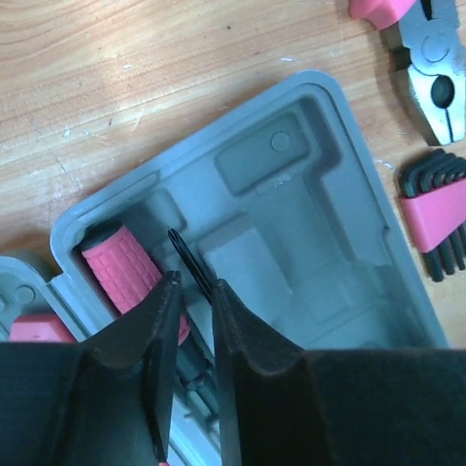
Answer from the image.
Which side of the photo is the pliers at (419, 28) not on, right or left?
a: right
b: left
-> b
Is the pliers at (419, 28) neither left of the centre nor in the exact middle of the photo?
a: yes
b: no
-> a
